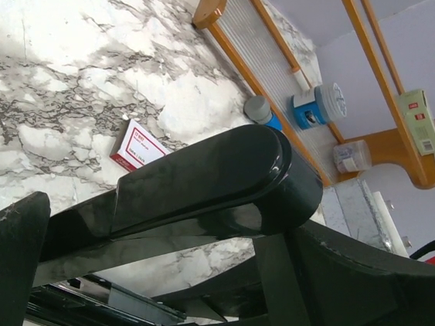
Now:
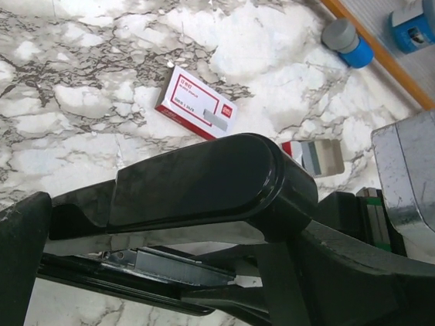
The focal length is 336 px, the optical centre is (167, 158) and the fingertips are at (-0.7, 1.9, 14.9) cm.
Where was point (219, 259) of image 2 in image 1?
[176, 299]
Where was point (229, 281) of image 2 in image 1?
[181, 322]
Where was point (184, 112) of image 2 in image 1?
[136, 162]
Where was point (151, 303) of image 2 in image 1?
out of view
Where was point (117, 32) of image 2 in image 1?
[80, 81]
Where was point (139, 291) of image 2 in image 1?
out of view
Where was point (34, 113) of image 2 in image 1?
out of view
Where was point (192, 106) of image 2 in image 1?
[143, 157]
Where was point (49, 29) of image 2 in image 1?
[19, 70]
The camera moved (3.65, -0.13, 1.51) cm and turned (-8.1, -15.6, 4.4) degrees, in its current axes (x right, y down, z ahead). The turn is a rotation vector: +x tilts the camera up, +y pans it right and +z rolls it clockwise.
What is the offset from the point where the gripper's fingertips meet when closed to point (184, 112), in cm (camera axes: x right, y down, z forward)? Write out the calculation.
In image 1: (136, 162)
Lens distortion: small
Corrected for the turn = (136, 162) rotated by (8.1, 15.6, -4.4) degrees = (227, 113)
Disparity in x = 227 − 184 = 43 px
Pixels from centre = 227 − 167 = 60 px
Depth = (focal length × move right − pixels from centre × move ahead) ÷ disparity = (336 × 3.65 − 60 × 1.51) ÷ 43 = (1226.4 − 90.6) ÷ 43 = 1135.8 ÷ 43 = 26.4 cm
Right of the camera = (x − centre x) × depth ÷ focal length = (184 − 167) × 26.4 ÷ 336 = 1.3 cm
Down from the camera = (y − centre y) × depth ÷ focal length = (112 − 158) × 26.4 ÷ 336 = -3.6 cm
From the fingertips = (right, down, depth) − fingertips = (1.3, -3.6, 26.4) − (-0.7, 1.9, 14.9) = (2.0, -5.5, 11.5) cm
Between the fingers? no
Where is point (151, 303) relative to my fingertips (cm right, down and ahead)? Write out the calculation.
In image 1: out of view, so can't triangulate
Depth by eye ≈ 22.6 cm
Right of the camera = (x − centre x) × depth ÷ focal length = (151 − 167) × 22.6 ÷ 336 = -1.1 cm
Down from the camera = (y − centre y) × depth ÷ focal length = (303 − 158) × 22.6 ÷ 336 = 9.8 cm
From the fingertips = (right, down, depth) − fingertips = (-1.1, 9.8, 22.6) − (-0.7, 1.9, 14.9) = (-0.4, 7.9, 7.7) cm
Between the fingers? no
